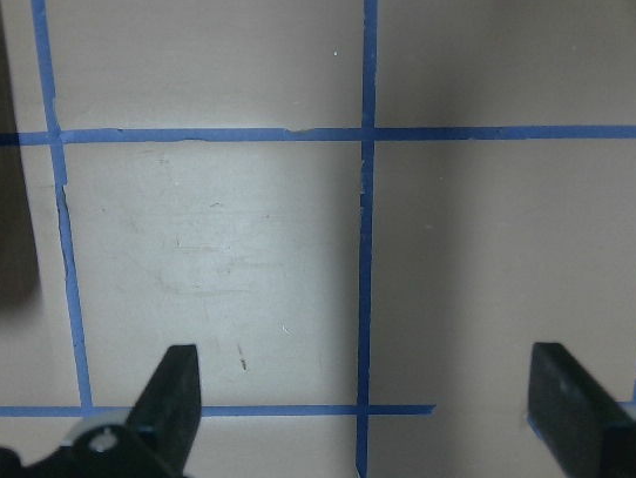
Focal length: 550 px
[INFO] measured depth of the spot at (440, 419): 488mm
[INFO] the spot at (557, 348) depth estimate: 137mm
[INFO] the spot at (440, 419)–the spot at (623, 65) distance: 324mm
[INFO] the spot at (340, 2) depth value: 393mm
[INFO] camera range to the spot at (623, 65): 402mm
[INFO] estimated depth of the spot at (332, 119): 417mm
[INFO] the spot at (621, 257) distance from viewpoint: 444mm
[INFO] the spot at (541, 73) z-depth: 405mm
